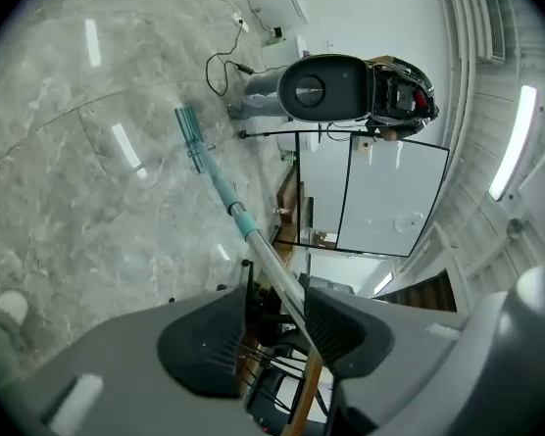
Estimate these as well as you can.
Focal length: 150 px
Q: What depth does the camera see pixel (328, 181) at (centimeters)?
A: 265
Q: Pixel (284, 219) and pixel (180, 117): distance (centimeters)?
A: 184
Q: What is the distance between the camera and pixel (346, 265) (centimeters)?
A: 391
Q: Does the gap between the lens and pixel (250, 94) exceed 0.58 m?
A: yes
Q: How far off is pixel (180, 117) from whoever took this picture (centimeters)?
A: 58
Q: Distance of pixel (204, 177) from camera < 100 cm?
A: yes
